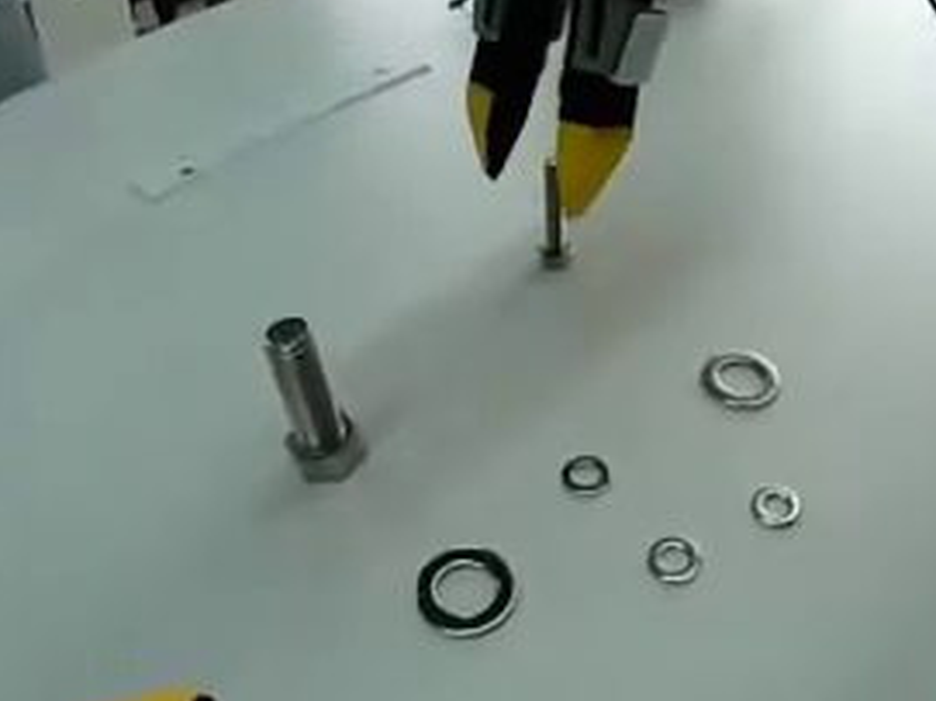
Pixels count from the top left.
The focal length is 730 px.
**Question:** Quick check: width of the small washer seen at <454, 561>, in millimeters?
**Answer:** Looks like 34 millimetres.

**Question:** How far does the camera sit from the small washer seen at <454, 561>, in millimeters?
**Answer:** About 252 millimetres from the camera.

